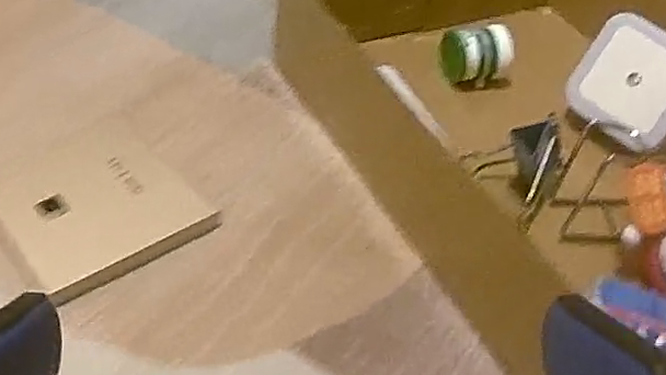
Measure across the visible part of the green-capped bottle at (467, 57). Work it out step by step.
Physical span ~ 4.3 cm
Edge pixels: (439, 62), (514, 51)
Span in the image = sqrt((514 - 439)**2 + (62 - 51)**2) = 76 px
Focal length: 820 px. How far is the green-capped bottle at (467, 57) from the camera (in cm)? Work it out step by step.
Depth = focal length * physical span / span in the image = 820 * 4.3 / 76 = 46.4 cm
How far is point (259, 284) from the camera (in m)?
0.340
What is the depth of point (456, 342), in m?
0.326
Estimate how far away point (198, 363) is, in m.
0.305
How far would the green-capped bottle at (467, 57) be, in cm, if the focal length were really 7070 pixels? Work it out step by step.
Depth = focal length * physical span / span in the image = 7070 * 4.3 / 76 = 400.0 cm
